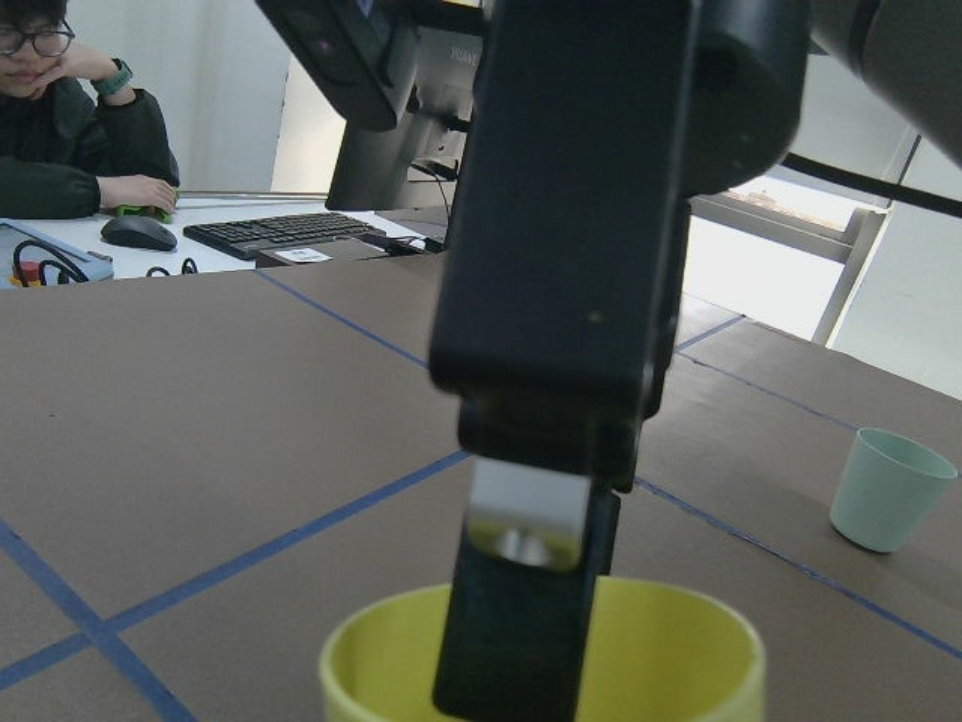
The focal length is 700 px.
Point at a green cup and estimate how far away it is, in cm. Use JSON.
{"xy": [896, 480], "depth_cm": 55.4}
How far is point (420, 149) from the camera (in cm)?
117.5
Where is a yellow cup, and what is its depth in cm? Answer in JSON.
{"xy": [672, 655], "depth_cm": 14.1}
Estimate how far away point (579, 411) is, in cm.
9.1
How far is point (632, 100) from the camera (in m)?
0.096
